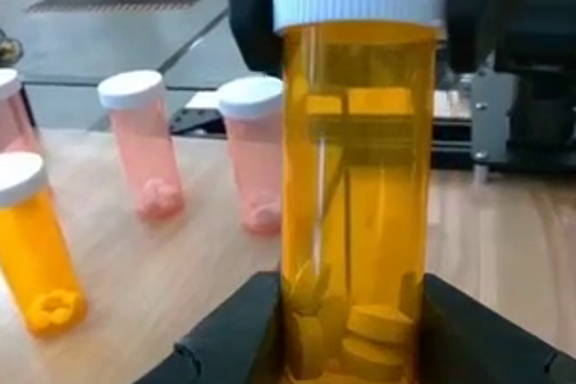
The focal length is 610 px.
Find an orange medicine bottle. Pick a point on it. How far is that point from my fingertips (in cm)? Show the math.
Where the fingertips would meet: at (356, 303), depth ≈ 11.0 cm
Orange medicine bottle: at (349, 192), depth ≈ 8.9 cm
Forward = object depth - fingertip depth = 8.9 - 11.0 = -2.1 cm
Right of the fingertips ≈ -0.3 cm
Down from the fingertips ≈ -2.0 cm
Straight-line distance = √(forward² + right² + down²) = √((-2.1)² + (-0.3)² + (-2.0)²) = 2.9 cm
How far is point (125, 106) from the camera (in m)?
0.255
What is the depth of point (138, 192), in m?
0.278
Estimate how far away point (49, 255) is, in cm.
21.2
